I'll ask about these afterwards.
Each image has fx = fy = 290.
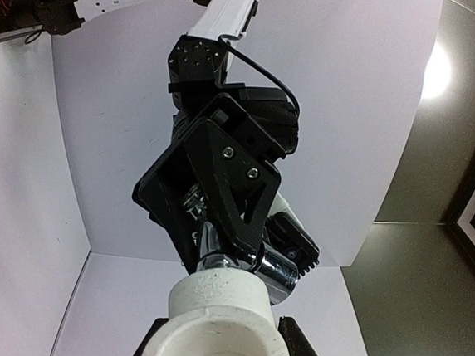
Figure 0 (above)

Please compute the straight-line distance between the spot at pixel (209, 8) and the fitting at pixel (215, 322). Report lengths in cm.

35.7

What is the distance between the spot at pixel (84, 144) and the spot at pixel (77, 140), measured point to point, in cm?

2.6

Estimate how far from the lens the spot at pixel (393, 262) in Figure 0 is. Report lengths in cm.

117.0

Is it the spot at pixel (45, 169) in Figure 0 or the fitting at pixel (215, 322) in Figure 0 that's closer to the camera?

fitting at pixel (215, 322) in Figure 0

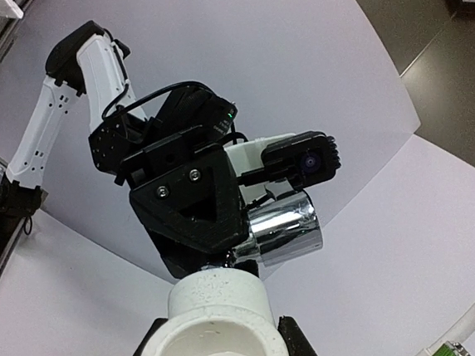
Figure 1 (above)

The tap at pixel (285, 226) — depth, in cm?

12.2

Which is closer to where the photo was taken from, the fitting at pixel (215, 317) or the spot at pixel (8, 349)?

fitting at pixel (215, 317)

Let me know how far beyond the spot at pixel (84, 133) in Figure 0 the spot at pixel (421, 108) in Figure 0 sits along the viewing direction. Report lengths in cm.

39.6

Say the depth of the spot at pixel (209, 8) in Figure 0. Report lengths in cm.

31.9

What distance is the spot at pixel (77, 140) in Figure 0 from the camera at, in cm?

68.4

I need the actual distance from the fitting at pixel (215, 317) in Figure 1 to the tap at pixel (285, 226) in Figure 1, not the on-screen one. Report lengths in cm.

6.5

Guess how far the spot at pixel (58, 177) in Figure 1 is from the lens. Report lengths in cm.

61.9

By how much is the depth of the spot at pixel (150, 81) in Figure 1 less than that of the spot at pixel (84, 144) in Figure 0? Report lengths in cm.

9.7

